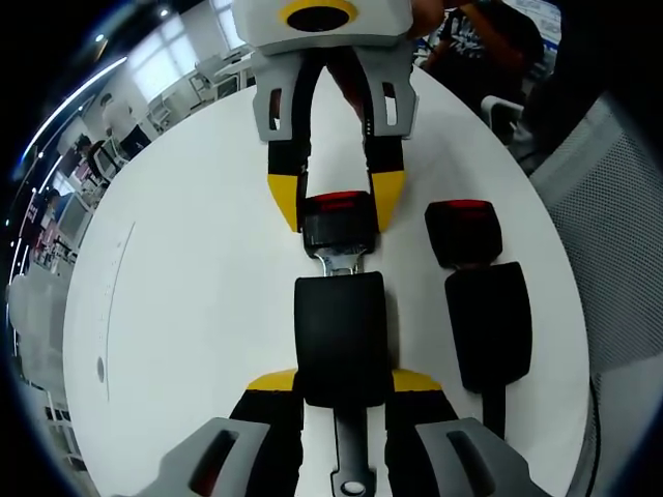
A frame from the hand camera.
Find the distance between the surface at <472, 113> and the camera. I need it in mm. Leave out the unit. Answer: 224
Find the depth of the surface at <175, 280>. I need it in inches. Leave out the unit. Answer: 6.7
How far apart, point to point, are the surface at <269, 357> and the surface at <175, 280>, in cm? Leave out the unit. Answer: 12.8
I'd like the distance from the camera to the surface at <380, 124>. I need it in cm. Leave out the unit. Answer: 10.9
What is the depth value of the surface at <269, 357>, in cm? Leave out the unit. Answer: 13.4
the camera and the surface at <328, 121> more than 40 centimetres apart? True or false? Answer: false
